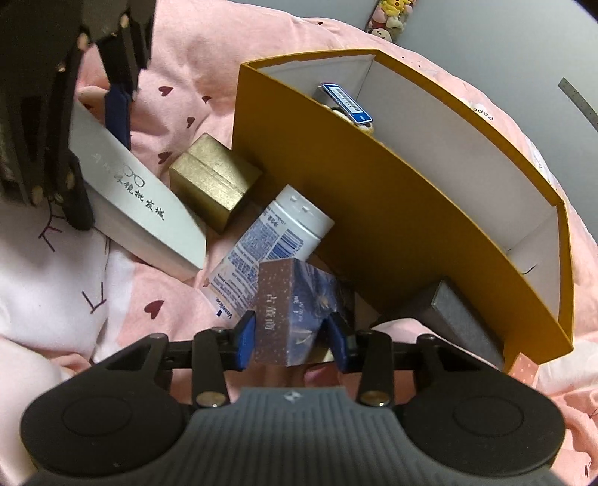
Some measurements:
Check if pixel 214,232 is closer to camera than pixel 406,325. Answer in JSON.

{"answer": false}

Check if pixel 290,295 is closer to camera than pixel 352,20. Answer in JSON.

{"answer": true}

Check if pixel 371,195 is closer to camera than pixel 321,263. Answer in JSON.

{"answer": true}

